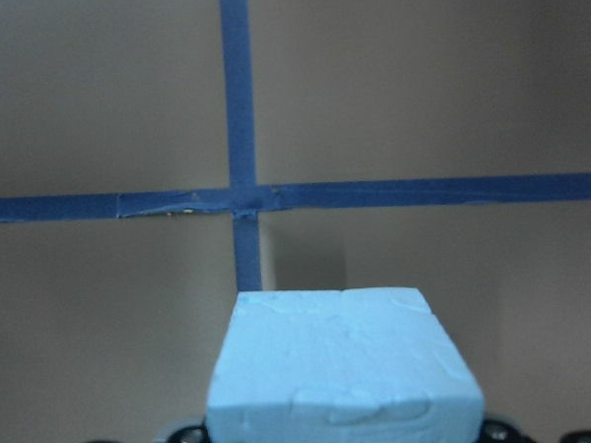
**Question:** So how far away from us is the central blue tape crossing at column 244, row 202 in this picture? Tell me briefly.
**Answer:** 17.4 cm from the camera.

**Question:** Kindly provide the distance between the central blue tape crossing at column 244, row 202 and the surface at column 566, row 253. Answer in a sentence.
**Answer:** The distance is about 12.1 cm.

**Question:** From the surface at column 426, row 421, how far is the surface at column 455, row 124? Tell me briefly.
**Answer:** Roughly 10.6 cm.

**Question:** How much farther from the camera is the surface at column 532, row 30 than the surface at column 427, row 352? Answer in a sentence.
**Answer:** Depth difference is 4.4 cm.

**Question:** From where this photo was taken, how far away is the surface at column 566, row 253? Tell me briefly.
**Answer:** 16.9 cm from the camera.

